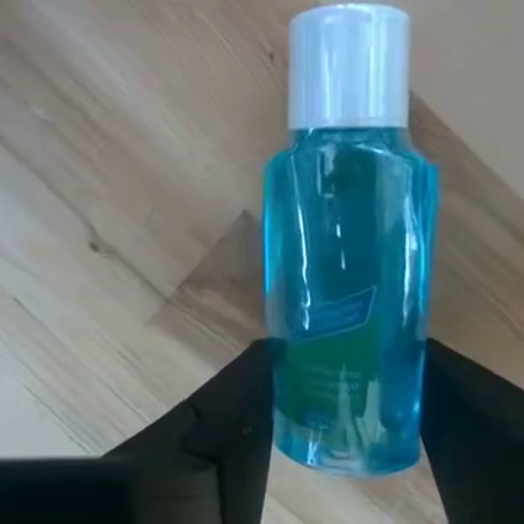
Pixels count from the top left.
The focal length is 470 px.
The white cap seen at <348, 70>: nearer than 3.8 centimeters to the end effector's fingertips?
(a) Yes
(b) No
b
